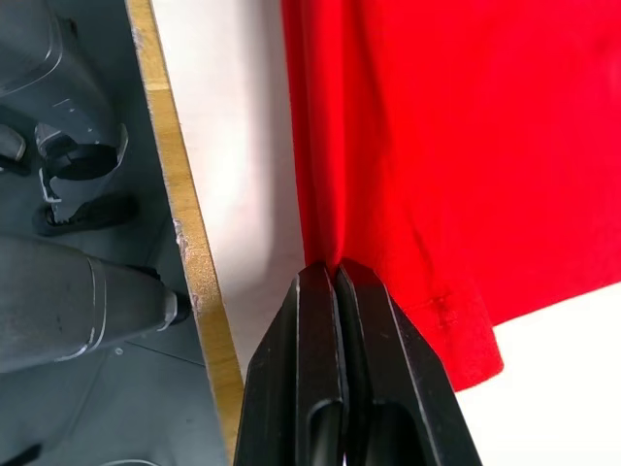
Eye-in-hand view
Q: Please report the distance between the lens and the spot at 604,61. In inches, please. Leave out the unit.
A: 5.6
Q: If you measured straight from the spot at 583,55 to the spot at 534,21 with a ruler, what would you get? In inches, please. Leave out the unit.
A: 0.9
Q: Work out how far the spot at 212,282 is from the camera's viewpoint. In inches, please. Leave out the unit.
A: 4.0
